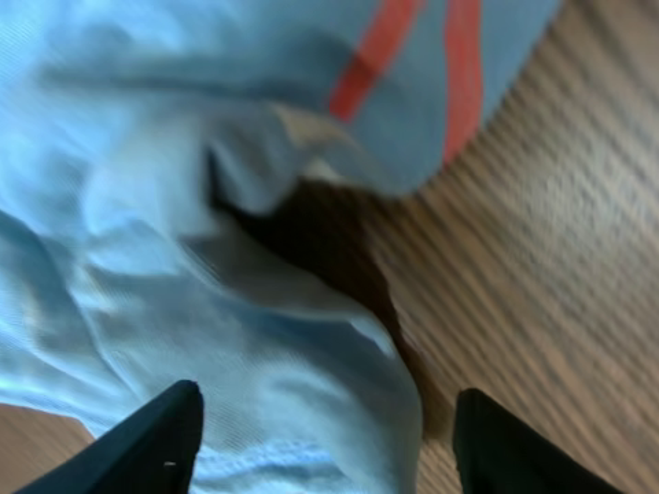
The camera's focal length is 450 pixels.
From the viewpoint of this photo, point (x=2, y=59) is 0.12 metres away.
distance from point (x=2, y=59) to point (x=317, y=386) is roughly 0.12 metres
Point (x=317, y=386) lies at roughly 0.11 metres from the camera.
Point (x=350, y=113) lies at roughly 0.10 metres from the camera.
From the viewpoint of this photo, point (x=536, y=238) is 0.11 metres away.
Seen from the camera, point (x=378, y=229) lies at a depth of 0.12 metres.
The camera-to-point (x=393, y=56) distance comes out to 0.10 metres.
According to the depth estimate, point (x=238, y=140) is 0.10 metres from the camera.
